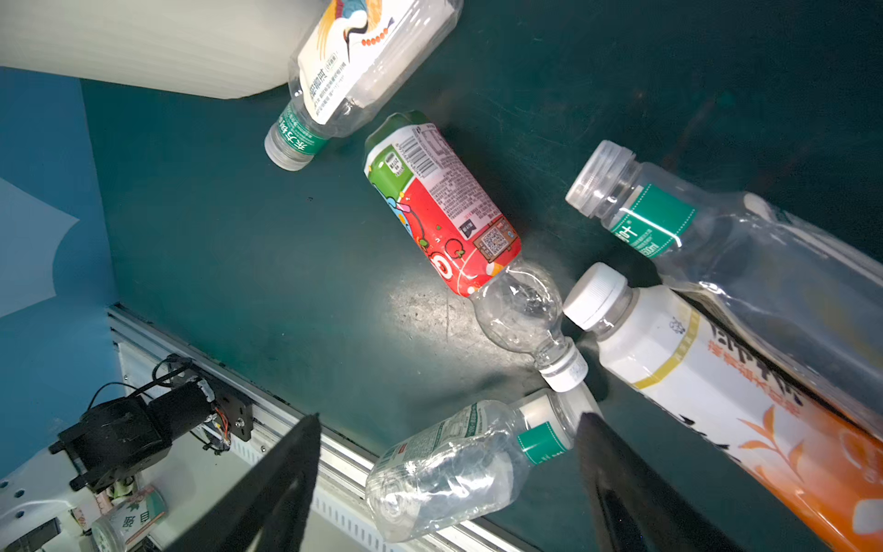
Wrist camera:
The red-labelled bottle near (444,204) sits 0.135 m from the gripper's fingertips.
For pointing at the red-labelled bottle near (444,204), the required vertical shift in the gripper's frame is up.
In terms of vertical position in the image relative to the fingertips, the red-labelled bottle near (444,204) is further up.
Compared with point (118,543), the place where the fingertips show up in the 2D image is higher.
